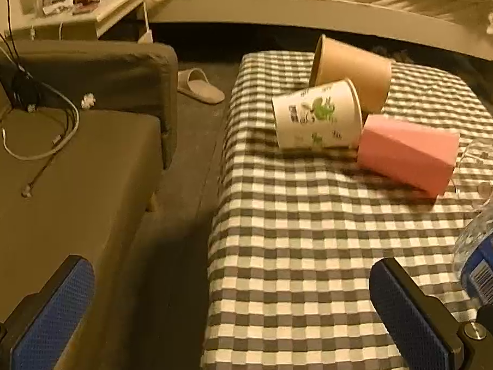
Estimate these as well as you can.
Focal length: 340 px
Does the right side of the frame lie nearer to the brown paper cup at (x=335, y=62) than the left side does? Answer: Yes
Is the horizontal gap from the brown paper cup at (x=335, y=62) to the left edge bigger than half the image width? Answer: Yes
